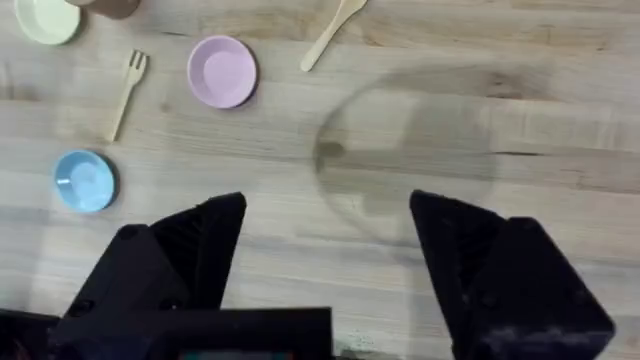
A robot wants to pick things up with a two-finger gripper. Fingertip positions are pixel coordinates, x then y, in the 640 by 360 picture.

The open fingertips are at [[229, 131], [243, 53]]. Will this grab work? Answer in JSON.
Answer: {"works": false, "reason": "finger_hits_object"}

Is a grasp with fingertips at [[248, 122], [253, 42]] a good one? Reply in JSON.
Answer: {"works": false, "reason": "slips"}

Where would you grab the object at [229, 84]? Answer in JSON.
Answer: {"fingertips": [[217, 111], [233, 32]]}

